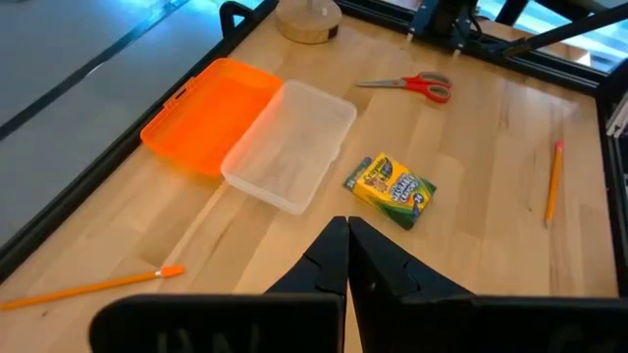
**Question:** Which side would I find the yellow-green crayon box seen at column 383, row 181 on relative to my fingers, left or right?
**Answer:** Right!

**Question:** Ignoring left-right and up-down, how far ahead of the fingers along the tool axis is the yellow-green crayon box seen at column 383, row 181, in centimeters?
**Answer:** Looks like 33.0 cm.

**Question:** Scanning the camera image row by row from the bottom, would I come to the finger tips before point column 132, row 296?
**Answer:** No.

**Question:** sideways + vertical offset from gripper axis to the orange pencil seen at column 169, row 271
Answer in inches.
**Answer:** You'd move 7.5 in left and 7.2 in down.

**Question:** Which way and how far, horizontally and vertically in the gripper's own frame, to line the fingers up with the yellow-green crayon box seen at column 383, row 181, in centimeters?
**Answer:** Move 8.3 cm right and 10.3 cm down.

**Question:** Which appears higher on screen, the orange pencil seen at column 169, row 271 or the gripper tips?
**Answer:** The gripper tips are higher in the picture.

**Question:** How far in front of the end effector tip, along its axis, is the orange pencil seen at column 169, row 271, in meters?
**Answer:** Roughly 0.228 m ahead of the tips.

